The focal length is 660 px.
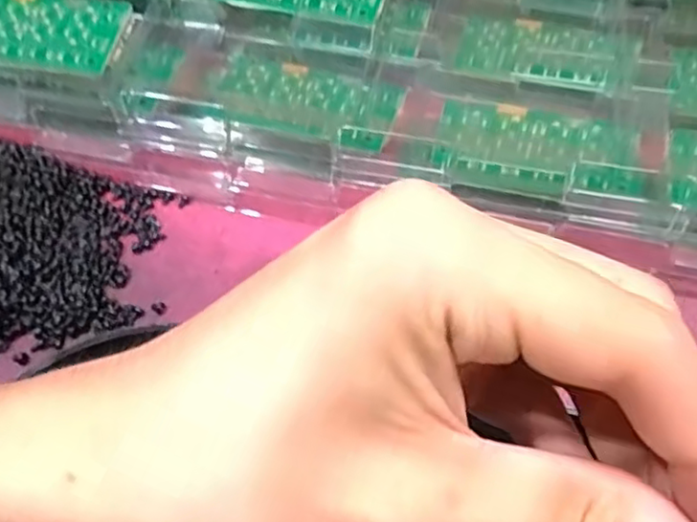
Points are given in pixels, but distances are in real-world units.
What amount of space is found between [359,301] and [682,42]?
34.3cm

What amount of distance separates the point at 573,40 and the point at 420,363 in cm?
30.9

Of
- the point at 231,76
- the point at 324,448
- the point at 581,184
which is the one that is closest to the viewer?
the point at 324,448

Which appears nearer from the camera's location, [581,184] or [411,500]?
[411,500]

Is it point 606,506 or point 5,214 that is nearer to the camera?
point 606,506

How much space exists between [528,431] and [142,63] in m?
0.28

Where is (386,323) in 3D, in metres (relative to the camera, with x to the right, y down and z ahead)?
(0.006, 0.010, 0.106)

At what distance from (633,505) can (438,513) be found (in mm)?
33

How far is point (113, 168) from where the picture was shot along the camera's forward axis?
32.8 centimetres

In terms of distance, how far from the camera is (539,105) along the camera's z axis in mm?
332

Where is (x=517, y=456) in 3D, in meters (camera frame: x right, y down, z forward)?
(0.030, 0.035, 0.117)

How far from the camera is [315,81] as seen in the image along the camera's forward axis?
0.34 m

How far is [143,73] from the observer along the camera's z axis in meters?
0.34

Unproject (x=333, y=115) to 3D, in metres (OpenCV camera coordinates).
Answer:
(-0.007, -0.072, 0.326)

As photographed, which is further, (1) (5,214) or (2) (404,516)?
(1) (5,214)

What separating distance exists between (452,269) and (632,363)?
0.104 feet

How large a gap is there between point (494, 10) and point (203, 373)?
32.5 cm

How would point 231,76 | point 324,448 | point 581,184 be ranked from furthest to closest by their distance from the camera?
point 231,76 > point 581,184 > point 324,448

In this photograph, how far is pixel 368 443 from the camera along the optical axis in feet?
0.36

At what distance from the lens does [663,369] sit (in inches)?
4.06

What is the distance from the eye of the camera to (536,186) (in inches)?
12.08

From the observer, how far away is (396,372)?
0.11 metres

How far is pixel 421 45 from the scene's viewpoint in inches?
14.12
